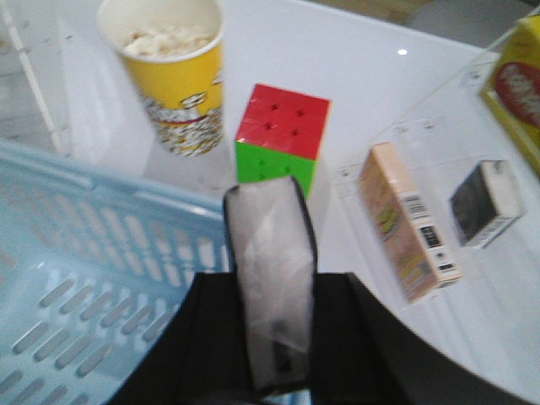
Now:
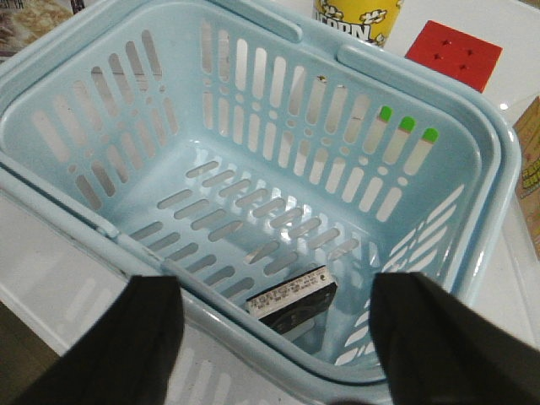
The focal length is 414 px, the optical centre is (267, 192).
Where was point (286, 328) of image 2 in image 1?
out of view
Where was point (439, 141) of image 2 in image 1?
hidden
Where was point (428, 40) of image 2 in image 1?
[257, 108]
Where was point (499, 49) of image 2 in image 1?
[328, 102]
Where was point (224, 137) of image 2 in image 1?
[71, 255]
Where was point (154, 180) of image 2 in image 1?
[4, 323]
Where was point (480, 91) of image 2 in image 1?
[312, 157]
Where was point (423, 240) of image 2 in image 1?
hidden
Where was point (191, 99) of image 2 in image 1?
[19, 233]
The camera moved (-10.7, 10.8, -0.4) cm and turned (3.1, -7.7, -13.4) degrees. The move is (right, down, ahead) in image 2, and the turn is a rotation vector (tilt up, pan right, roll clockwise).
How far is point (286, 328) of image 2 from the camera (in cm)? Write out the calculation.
Match in image 1: out of view, so can't triangulate
Depth by eye ≈ 35.5 cm
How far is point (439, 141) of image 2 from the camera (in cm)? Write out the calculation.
Match in image 1: hidden, so can't triangulate
Depth by eye ≈ 30.8 cm
